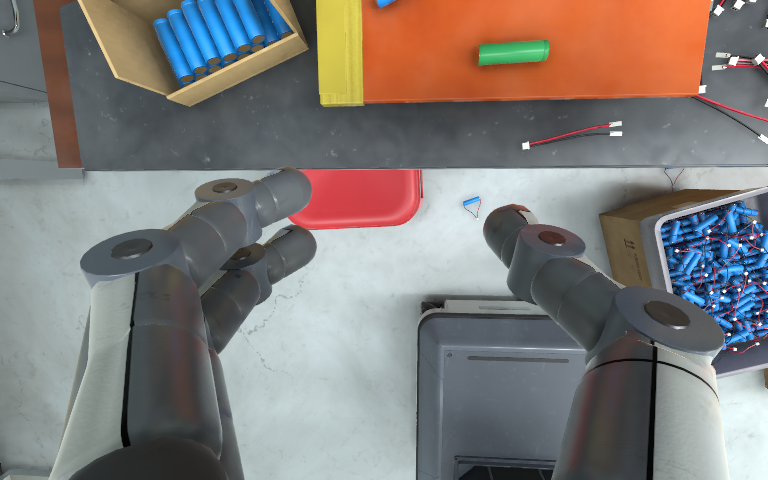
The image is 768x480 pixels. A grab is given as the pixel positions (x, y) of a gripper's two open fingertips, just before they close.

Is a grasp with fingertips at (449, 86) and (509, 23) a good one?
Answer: No

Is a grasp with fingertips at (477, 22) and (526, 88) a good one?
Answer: Yes

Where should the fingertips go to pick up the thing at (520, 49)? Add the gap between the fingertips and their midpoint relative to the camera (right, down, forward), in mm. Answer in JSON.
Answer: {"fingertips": [[508, 80], [510, 30]], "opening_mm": 35, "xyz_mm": [95, -139, 264]}

